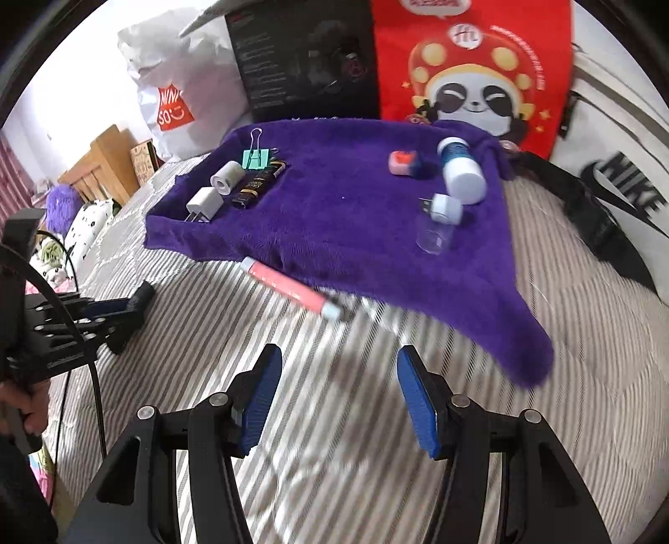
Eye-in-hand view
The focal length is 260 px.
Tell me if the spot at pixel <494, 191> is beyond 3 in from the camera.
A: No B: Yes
B: Yes
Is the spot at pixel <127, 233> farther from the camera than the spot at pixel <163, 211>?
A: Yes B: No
A: Yes
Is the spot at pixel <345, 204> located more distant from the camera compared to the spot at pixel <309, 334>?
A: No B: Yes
B: Yes
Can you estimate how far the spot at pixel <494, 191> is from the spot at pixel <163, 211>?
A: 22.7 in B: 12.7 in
B: 12.7 in
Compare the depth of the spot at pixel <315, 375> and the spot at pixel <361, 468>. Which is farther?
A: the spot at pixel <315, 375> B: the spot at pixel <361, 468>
A: the spot at pixel <315, 375>
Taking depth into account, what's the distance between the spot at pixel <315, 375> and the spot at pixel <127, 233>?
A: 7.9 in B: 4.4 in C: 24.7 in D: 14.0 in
D: 14.0 in
